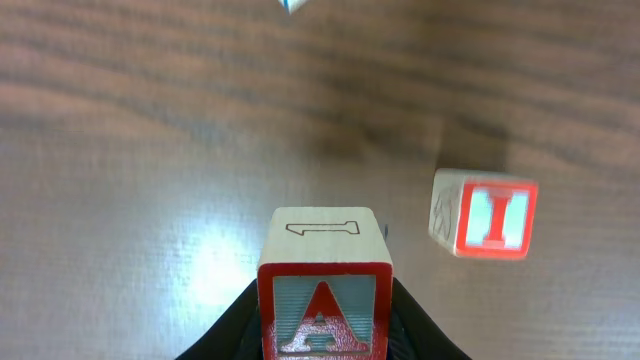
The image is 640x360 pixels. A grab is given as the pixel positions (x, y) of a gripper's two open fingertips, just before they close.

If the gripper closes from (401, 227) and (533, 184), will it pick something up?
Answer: Yes

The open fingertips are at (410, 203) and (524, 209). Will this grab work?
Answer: Yes

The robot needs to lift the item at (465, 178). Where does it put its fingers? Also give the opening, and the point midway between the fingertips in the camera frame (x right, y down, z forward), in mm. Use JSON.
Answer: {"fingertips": [[456, 276], [463, 132]], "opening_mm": 66, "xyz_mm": [62, 12, 146]}

